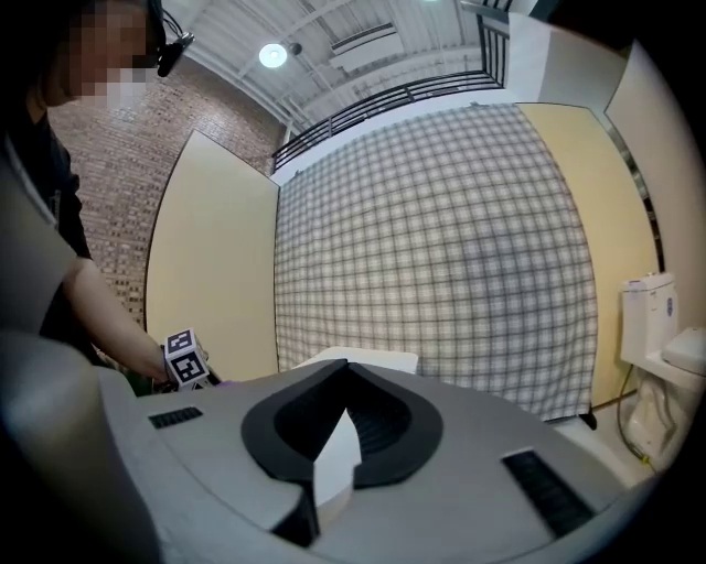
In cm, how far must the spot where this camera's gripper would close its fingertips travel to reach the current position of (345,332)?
79.1

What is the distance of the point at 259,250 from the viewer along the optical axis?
115.8cm

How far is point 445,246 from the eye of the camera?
2.203 ft

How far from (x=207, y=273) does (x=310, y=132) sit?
10.289ft

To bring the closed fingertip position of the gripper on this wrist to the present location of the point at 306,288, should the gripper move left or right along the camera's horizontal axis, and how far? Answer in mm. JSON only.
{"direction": "left", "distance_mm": 292}

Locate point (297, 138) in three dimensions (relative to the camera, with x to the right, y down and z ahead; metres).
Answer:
(-1.054, -2.692, 2.526)

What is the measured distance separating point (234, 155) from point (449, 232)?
5.016 ft

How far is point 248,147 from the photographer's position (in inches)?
92.08

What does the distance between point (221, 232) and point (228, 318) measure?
0.556 m

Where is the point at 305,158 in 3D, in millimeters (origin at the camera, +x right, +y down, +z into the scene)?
(-770, -1963, 2293)

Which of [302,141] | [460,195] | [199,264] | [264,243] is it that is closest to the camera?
[460,195]

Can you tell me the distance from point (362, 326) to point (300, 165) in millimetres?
2709

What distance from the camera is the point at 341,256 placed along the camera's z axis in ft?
3.016

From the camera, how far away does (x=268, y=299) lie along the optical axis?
1.191 metres

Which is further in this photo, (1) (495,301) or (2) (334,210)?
(2) (334,210)

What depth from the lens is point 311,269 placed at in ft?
3.378

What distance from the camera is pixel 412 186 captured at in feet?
2.472

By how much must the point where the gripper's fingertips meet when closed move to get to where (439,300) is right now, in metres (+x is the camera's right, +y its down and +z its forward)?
(0.380, 0.038, 0.558)

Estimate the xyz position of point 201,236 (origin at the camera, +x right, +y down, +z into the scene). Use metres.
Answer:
(-0.901, -0.256, 0.773)

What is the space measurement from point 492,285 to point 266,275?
1386 mm

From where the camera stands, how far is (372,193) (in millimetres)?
854

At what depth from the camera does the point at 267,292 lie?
118.8 centimetres

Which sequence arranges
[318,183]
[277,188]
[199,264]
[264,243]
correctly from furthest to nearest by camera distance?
[277,188] → [264,243] → [318,183] → [199,264]

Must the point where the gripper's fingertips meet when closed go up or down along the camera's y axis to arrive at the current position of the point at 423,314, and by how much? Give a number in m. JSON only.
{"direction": "down", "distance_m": 0.103}

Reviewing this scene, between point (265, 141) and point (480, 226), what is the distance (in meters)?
4.105

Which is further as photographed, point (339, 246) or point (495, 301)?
point (339, 246)

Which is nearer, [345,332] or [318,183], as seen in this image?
[345,332]
